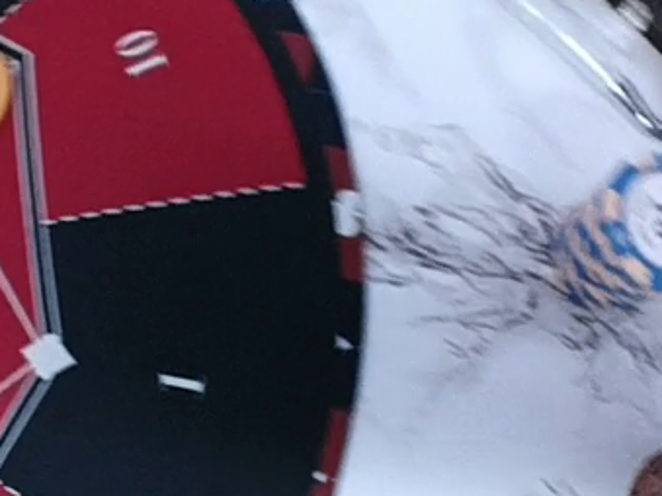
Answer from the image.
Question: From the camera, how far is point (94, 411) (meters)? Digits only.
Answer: 0.199

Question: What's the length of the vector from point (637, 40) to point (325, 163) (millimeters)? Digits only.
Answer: 143

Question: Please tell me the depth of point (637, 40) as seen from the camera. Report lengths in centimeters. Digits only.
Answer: 25.1

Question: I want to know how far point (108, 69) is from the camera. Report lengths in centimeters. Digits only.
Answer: 22.9

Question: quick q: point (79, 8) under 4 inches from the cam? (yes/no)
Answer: No

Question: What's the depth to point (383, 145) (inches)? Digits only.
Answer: 9.1

